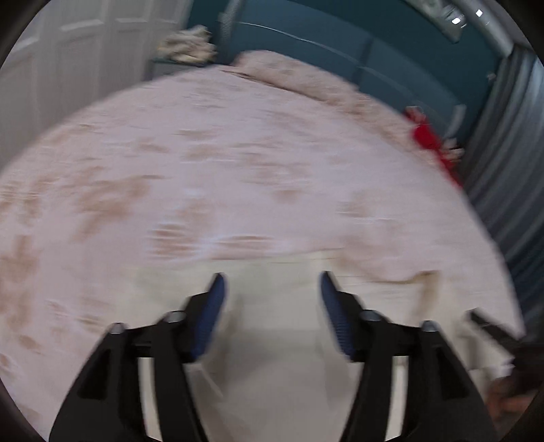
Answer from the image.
farther target (the cream quilted garment @ x=272, y=340, the spot at pixel x=197, y=218): the spot at pixel x=197, y=218
the spot at pixel x=251, y=101 z-depth: 55.8 centimeters
nearer item, the spot at pixel x=238, y=368 vs the spot at pixel x=329, y=53: the spot at pixel x=238, y=368
the spot at pixel x=391, y=145 distance from lens: 86.3 centimeters
camera depth of the spot at pixel x=170, y=307: 14.2 centimeters
lens-to-spot at pixel x=350, y=196 distance: 34.7 centimeters
